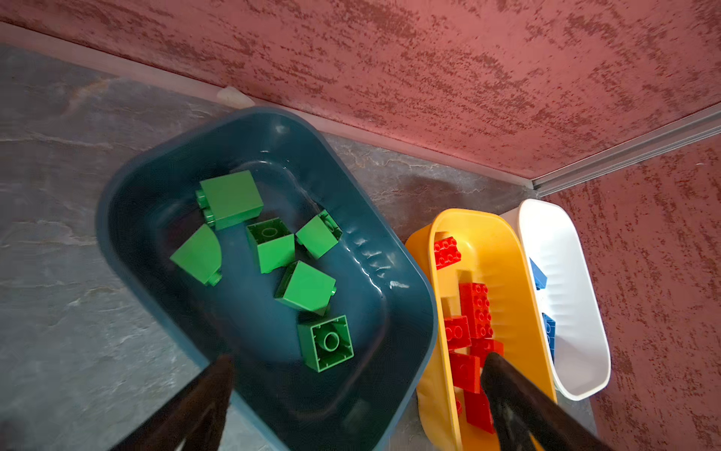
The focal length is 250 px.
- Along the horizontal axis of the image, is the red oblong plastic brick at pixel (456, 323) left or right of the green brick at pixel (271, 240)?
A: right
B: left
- A
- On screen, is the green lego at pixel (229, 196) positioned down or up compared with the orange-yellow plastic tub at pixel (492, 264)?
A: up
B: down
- A
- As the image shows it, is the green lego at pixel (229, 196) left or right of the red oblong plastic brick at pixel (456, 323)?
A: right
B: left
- B
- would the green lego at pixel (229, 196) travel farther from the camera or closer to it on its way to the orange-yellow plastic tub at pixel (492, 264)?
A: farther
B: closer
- A
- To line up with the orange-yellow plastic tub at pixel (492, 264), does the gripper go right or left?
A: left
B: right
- B
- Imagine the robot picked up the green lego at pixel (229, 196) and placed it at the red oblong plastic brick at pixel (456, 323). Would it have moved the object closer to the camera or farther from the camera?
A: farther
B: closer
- A
